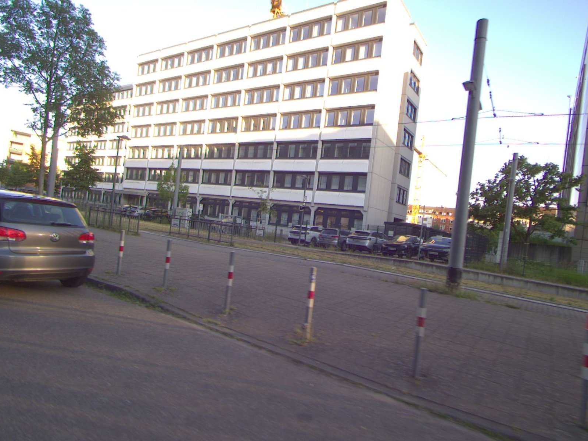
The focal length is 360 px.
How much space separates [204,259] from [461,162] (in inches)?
283

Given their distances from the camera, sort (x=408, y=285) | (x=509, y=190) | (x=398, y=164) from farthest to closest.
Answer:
(x=398, y=164)
(x=509, y=190)
(x=408, y=285)

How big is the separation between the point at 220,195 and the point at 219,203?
4.00ft

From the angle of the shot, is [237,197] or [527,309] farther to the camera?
[237,197]

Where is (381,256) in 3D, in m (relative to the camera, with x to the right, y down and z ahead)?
(5.17, 2.04, 21.12)

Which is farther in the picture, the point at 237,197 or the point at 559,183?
the point at 237,197

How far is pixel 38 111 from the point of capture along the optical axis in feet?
38.5

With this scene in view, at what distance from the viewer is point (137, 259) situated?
9.39 meters

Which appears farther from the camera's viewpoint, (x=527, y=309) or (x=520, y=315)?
(x=527, y=309)

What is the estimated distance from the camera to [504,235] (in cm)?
2285

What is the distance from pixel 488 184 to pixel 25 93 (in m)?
23.0

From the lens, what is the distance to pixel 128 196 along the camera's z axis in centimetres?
5913

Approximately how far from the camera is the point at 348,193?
116ft

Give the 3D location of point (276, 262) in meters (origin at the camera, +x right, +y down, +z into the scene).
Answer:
(-0.52, 1.25, 11.18)

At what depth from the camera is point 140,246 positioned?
12.3 metres

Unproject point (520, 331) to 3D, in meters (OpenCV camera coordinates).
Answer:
(3.77, 1.77, 5.82)

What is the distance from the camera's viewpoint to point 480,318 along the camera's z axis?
251 inches

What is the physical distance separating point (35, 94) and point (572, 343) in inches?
505

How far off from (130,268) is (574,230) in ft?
88.3

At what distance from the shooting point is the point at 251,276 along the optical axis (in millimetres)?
8320

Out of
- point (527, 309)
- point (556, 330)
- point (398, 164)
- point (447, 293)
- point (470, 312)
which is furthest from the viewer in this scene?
point (398, 164)

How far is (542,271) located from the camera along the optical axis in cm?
1793

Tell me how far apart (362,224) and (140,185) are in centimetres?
3705
